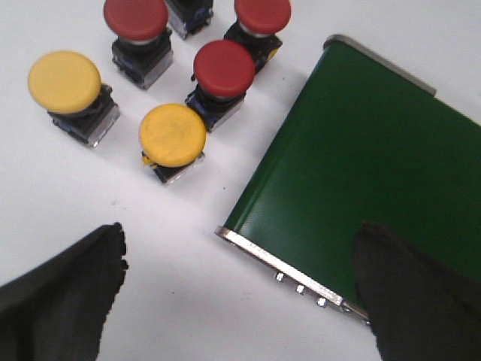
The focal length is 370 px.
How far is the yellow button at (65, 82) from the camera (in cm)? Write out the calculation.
Physical size ≈ 3.6 cm
Edges: (65, 51), (65, 113)
Size in the image = 113 − 51 = 62 px
Depth = focal length × physical size ÷ size in the image = 370 × 3.6 ÷ 62 = 21.5 cm
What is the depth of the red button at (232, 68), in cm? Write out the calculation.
Physical size ≈ 3.7 cm
Edges: (194, 68), (254, 68)
Size in the image = 254 − 194 = 60 px
Depth = focal length × physical size ÷ size in the image = 370 × 3.7 ÷ 60 = 22.8 cm
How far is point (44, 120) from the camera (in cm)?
27.5
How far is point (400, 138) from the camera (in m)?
0.242
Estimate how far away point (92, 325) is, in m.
0.091
